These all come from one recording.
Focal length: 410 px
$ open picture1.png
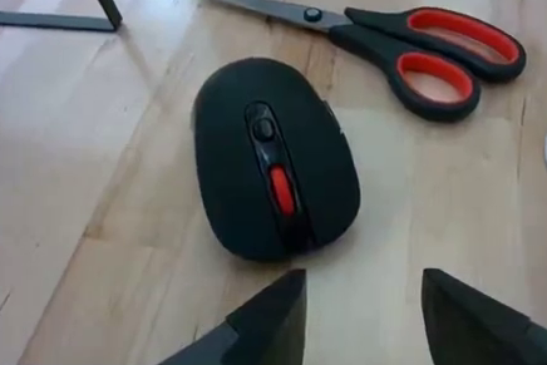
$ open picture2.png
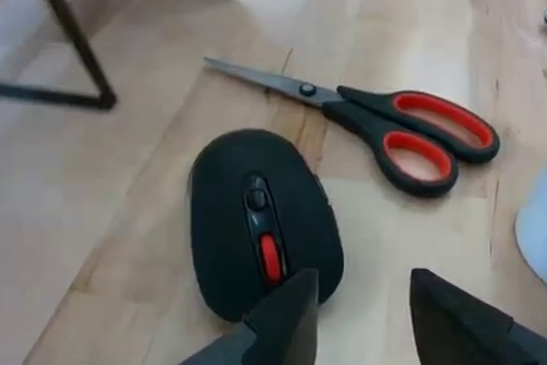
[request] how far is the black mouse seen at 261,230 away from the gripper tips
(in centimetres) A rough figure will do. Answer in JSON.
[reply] {"result_cm": 6}
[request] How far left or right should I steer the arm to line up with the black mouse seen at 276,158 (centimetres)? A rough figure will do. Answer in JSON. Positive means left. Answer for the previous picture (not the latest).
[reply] {"left_cm": 3}
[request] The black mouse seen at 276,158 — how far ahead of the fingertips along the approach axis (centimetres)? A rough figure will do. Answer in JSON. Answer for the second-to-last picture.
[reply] {"result_cm": 5}
